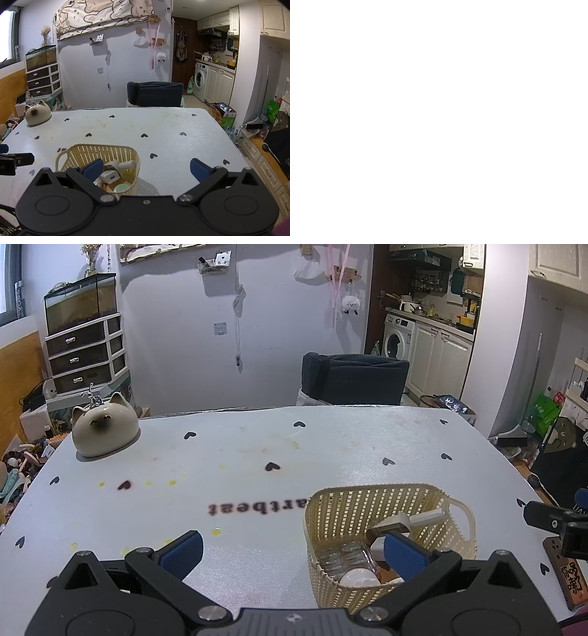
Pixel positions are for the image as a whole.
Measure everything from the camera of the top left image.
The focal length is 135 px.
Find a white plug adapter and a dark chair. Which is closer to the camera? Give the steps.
White plug adapter: at (110, 177), depth ≈ 30.4 cm
Dark chair: at (155, 94), depth ≈ 86.3 cm
Depths: 30.4 < 86.3
Answer: white plug adapter
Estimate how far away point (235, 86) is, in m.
1.560
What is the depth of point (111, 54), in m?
1.102
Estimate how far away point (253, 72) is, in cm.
115.1
